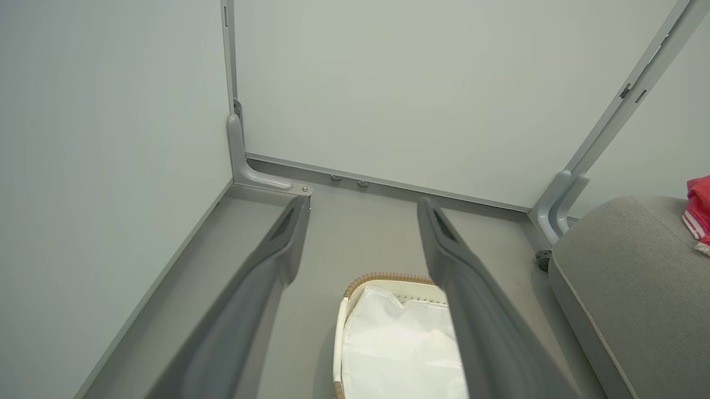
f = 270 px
Input: Let me know the depth of point (547, 241).
Output: 83.4 centimeters.
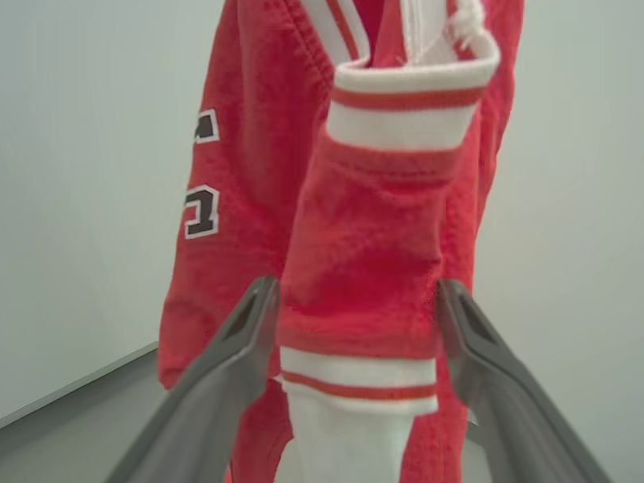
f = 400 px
Input: Let me know the depth of point (483, 286).
Output: 67.3 centimeters.
